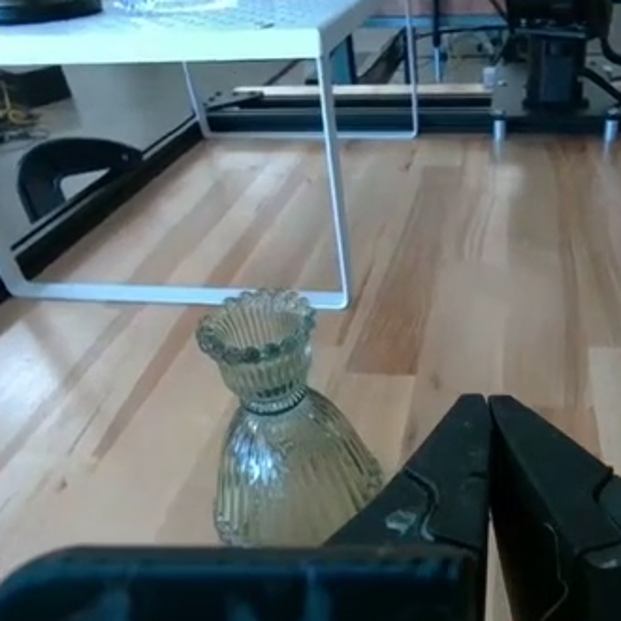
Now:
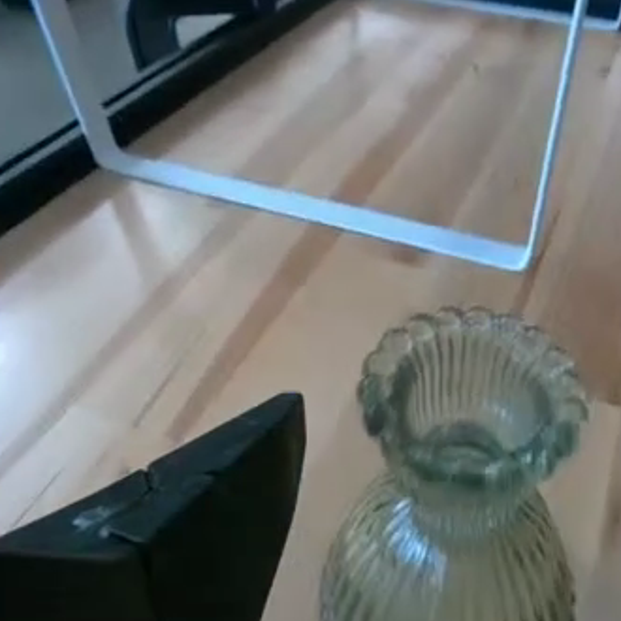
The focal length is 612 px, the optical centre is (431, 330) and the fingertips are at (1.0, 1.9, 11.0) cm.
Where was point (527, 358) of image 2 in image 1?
[287, 307]
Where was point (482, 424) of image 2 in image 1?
[267, 344]
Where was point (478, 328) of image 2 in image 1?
[262, 304]
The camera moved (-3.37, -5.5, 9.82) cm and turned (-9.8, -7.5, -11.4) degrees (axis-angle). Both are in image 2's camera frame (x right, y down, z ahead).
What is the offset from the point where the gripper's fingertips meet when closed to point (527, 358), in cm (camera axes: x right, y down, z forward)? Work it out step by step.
Match in image 1: (287, 307)
Lens distortion: small
Corrected for the turn = (287, 307) rotated by (9.8, 7.5, 11.4) degrees = (384, 182)
Parallax in y = 182 - 358 = -176 px
Pixels from centre = 182 - 330 = -148 px
Depth = (focal length · move down - pixels from centre · move ahead) / parallax = (612 · (-5.5) - (-148) · 9.82) / (-176) = (-3366 - (-1453.36)) / (-176) = -1912.64 / (-176) = 10.9 cm
Right of the camera = (x - centre x) · depth / focal length = (527 - 431) · 10.9 / 612 = 1.7 cm
Down from the camera = (y - centre y) · depth / focal length = (358 - 330) · 10.9 / 612 = 0.5 cm
Offset = (right, down, depth) - fingertips = (1.7, 0.5, 10.9) - (1.0, 1.9, 11.0) = (0.7, -1.4, -0.1) cm
Is that point where the fingertips would close? maybe
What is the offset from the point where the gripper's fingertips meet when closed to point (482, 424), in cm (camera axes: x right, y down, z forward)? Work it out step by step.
Match in image 1: (267, 344)
Lens distortion: small
Corrected for the turn = (267, 344) rotated by (9.8, 7.5, 11.4) degrees = (359, 216)
Parallax in y = 216 - 424 = -208 px
Pixels from centre = 216 - 330 = -114 px
Depth = (focal length · move down - pixels from centre · move ahead) / parallax = (612 · (-5.5) - (-114) · 9.82) / (-208) = (-3366 - (-1119.48)) / (-208) = -2246.52 / (-208) = 10.8 cm
Right of the camera = (x - centre x) · depth / focal length = (482 - 431) · 10.8 / 612 = 0.9 cm
Down from the camera = (y - centre y) · depth / focal length = (424 - 330) · 10.8 / 612 = 1.7 cm
Offset = (right, down, depth) - fingertips = (0.9, 1.7, 10.8) - (1.0, 1.9, 11.0) = (-0.1, -0.2, -0.2) cm
Is that point where the fingertips would close? yes
